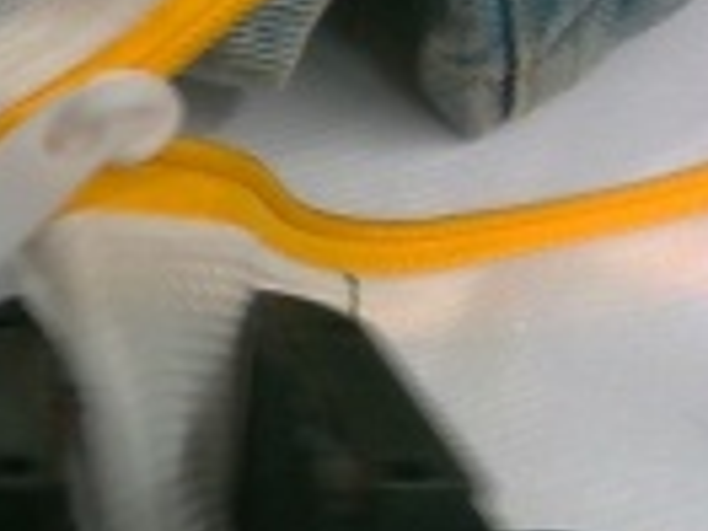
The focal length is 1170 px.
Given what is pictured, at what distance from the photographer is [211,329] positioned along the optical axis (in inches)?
3.85

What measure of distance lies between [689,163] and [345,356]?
7.9 cm

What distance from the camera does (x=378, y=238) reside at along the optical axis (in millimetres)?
142

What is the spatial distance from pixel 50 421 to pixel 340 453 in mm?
21

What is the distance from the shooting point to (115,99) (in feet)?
0.294

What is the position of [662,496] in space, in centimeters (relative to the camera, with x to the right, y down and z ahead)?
(3.3, 2.6, 13.9)

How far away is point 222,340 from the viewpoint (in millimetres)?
98

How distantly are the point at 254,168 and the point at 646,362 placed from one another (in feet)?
0.177

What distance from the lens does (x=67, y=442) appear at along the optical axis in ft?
0.262

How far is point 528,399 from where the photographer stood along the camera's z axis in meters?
0.140

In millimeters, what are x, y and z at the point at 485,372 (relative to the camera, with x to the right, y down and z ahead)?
(14, 12, 139)

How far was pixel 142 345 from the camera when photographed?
0.092 m

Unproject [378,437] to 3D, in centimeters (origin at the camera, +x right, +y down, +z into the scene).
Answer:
(0.1, 1.2, 8.0)

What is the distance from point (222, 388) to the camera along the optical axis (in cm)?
9.6

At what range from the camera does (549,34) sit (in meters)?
0.137
